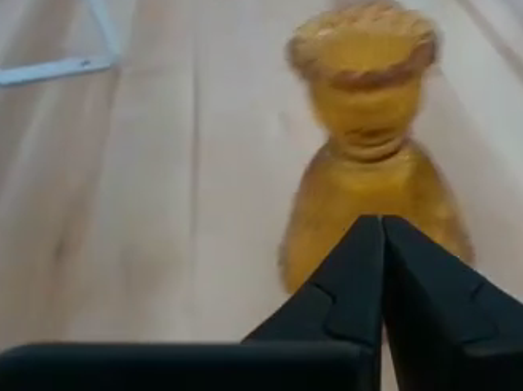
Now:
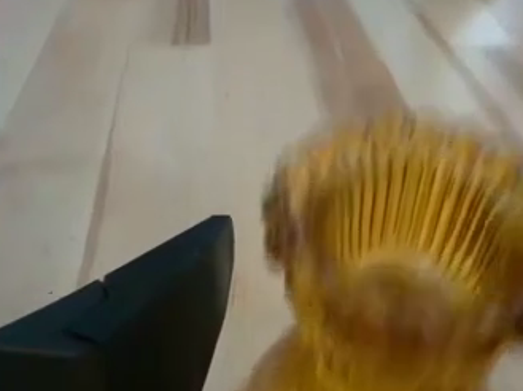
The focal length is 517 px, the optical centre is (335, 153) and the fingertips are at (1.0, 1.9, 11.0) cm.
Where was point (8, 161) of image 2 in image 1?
[134, 71]
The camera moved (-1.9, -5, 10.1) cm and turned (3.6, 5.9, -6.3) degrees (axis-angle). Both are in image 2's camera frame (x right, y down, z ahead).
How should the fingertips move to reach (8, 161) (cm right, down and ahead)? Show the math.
Match in image 1: (134, 71)
Lens distortion: small
Corrected for the turn = (134, 71) rotated by (-3.6, -5.9, 6.3) degrees = (81, 76)
Shift in y = 76 - 161 = -85 px
Pixels from centre = 76 - 153 = -77 px
Depth = (focal length × move down - pixels from centre × move ahead) / shift = (517 × (-5) - (-77) × 10.1) / (-85) = (-2585 - (-777.7)) / (-85) = -1807.3 / (-85) = 21.3 cm
Right of the camera ≈ -13.7 cm
Down from the camera ≈ 0.3 cm
Offset = (right, down, depth) - fingertips = (-13.7, 0.3, 21.3) - (1.0, 1.9, 11.0) = (-14.7, -1.6, 10.3) cm
Between the fingers? no
